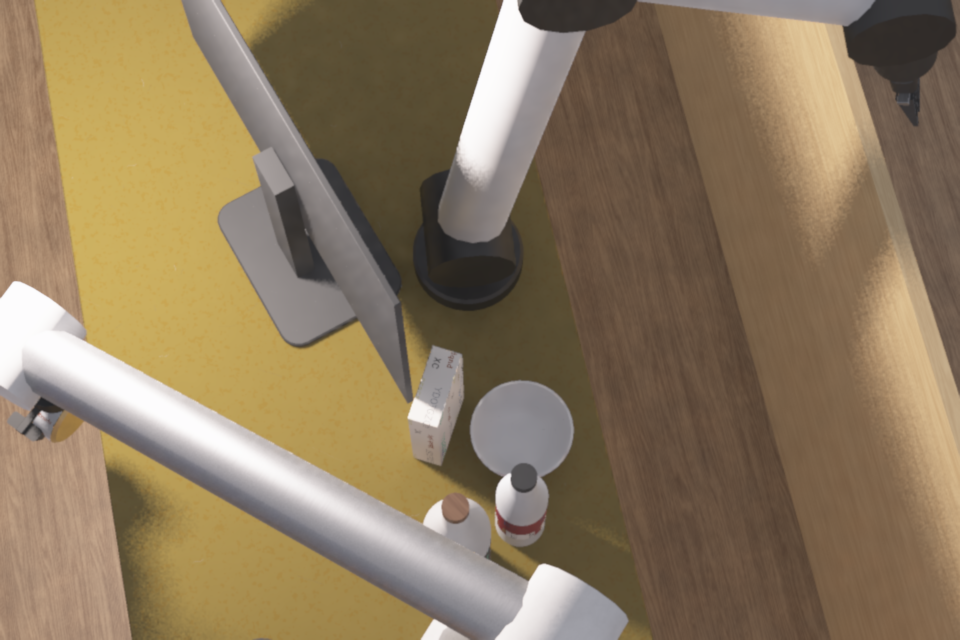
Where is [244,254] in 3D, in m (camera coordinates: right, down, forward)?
(-0.301, -0.084, 2.309)

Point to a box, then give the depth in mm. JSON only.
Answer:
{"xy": [436, 405], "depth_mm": 2070}

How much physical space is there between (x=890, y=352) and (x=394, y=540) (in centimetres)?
81.2

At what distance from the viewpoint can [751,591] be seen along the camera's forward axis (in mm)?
2807

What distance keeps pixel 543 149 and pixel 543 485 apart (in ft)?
3.590

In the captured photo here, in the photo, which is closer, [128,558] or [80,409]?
[80,409]

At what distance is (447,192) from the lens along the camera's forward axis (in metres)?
2.091

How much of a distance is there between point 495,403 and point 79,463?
929mm

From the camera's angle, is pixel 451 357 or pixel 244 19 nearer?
pixel 451 357

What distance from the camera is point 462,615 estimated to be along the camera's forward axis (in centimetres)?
155.8

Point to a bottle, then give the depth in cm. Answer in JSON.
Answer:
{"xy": [521, 506], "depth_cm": 204.1}

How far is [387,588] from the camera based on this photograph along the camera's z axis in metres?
1.605

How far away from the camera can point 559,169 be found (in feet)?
9.971

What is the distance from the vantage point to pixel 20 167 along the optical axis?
304.2 cm

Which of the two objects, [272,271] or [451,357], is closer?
[451,357]

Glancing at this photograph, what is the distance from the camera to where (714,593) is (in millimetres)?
2806

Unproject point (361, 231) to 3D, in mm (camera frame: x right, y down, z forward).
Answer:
(-152, -113, 2319)

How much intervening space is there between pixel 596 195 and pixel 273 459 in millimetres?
1447

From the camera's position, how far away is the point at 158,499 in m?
2.215
